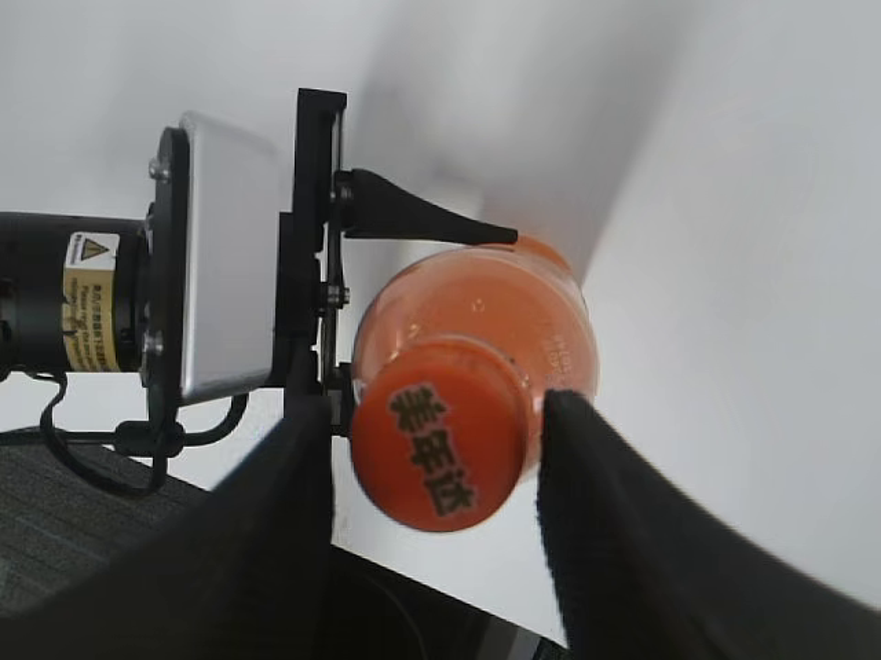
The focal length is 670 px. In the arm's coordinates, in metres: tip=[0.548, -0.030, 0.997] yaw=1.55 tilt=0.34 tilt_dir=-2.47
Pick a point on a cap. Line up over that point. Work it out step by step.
Cap: at (438, 451)
Where the gripper would land: (437, 446)
Offset right in the image ≈ 0.003 m
Offset up in the image ≈ 0.004 m
Image right, in the arm's axes = (cos(yaw), sin(yaw)) = (cos(1.55), sin(1.55)) = (0.021, 1.000)
Image up, in the arm's axes = (-sin(yaw), cos(yaw)) = (-1.000, 0.021)
Move = offset right × image right + offset up × image up = 0.003 × (0.021, 1.000) + 0.004 × (-1.000, 0.021) = (-0.004, 0.003) m
Goal = tip + move = (0.548, -0.030) + (-0.004, 0.003) = (0.544, -0.027) m
Distance to move = √((-0.004)² + 0.003²) = 0.005 m
Lined up before the move (within 0.02 m)? 0.005 < 0.02, so yes
